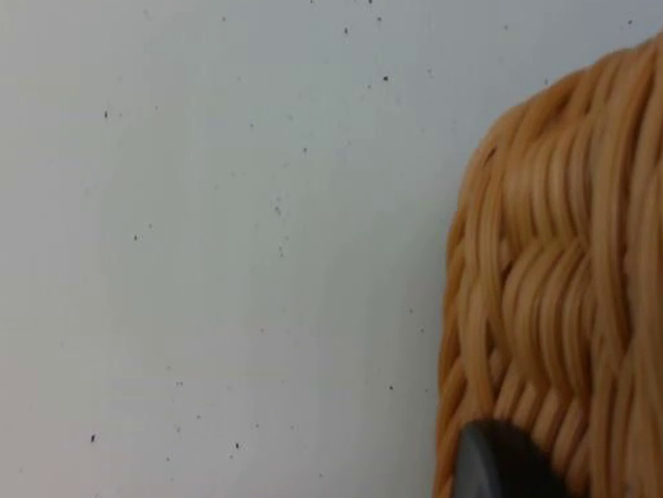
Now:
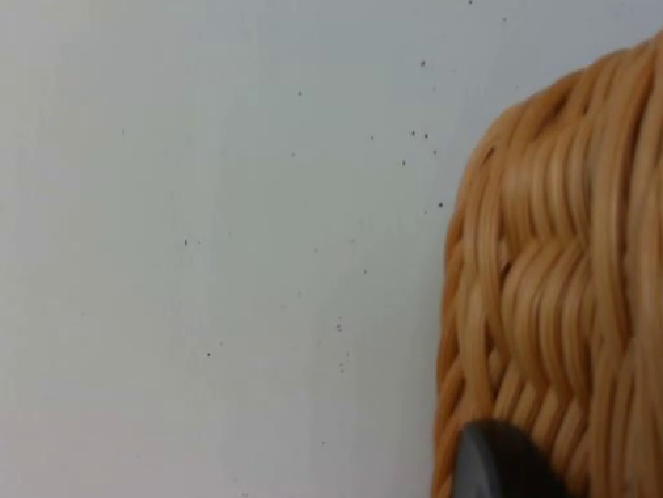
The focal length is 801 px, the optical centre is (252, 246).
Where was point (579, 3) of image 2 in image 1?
out of view
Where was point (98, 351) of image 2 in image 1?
[9, 235]
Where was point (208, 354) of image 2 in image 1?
[133, 238]
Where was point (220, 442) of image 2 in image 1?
[149, 330]
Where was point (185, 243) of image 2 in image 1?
[101, 116]
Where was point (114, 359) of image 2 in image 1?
[27, 244]
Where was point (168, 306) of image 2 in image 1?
[85, 185]
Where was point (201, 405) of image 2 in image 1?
[126, 292]
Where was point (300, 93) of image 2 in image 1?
out of view
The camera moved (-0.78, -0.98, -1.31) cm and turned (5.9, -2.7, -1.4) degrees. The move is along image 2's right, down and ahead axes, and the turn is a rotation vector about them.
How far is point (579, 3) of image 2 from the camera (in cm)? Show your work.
Same point in image 1: out of view, so can't triangulate
Estimated depth ≈ 24.5 cm
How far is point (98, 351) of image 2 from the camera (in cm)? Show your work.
Same point in image 1: (9, 235)
Lens distortion: small
Without the rotation = (9, 235) rotated by (-5.9, 2.7, 1.4) degrees = (48, 312)
Parallax in x = 48 − 98 = -50 px
Pixels from centre = 48 − 252 = -204 px
Depth = (focal length × move right − pixels from centre × move ahead) / parallax = (801 × (-0.78) − (-204) × (-1.31)) / (-50) = (-624.78 − 267.24) / (-50) = -892.02 / (-50) = 17.8 cm
